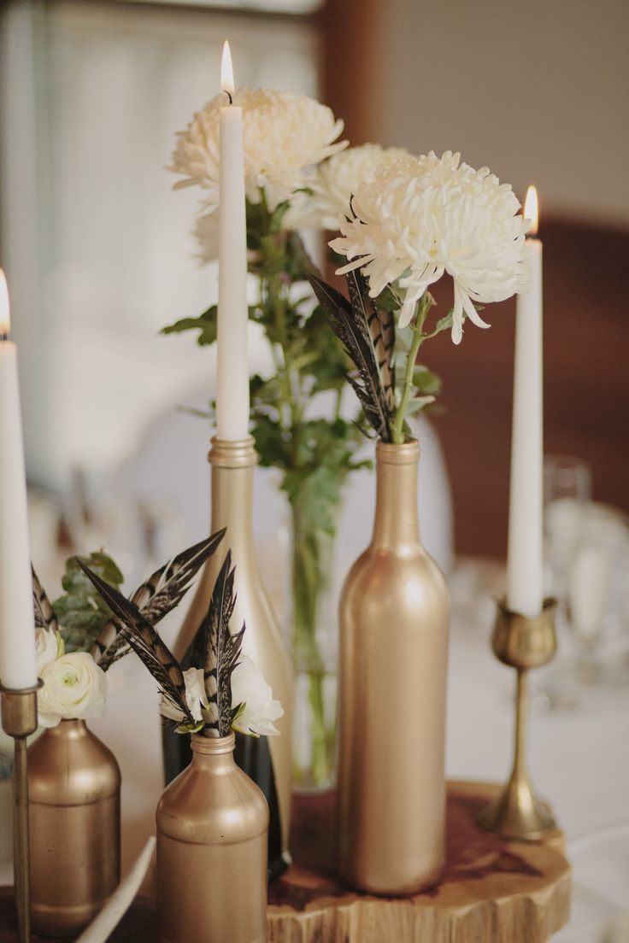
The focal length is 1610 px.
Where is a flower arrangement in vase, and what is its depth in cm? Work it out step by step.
Location: (395, 559)
Edge pixels: (379, 887), (424, 157)
Span in pixels = sqrt((424 - 379)^2 + (887 - 157)^2) = 731 px
Real span: about 46.3 cm
Depth = focal length * real span / span in pixels = 1610 * 46.3 / 731 = 102.0 cm
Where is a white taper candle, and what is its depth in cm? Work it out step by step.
Location: (529, 441)
Edge pixels: (521, 614), (533, 188)
Span in pixels = sqrt((533 - 521)^2 + (614 - 188)^2) = 426 px
Real span: about 29.6 cm
Depth = focal length * real span / span in pixels = 1610 * 29.6 / 426 = 111.9 cm
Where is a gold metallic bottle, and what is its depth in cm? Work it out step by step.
Location: (394, 697)
Edge pixels: (390, 893), (398, 448)
Span in pixels = sqrt((398 - 390)^2 + (893 - 448)^2) = 445 px
Real span: about 28.5 cm
Depth = focal length * real span / span in pixels = 1610 * 28.5 / 445 = 103.1 cm
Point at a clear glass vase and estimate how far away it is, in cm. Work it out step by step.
Location: (314, 652)
Edge pixels: (306, 510), (317, 787)
Span in pixels = sqrt((317 - 306)^2 + (787 - 510)^2) = 277 px
Real span: about 21.6 cm
Depth = focal length * real span / span in pixels = 1610 * 21.6 / 277 = 125.5 cm
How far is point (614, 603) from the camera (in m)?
1.472
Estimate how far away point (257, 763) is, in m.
1.037
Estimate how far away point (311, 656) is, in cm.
125.3
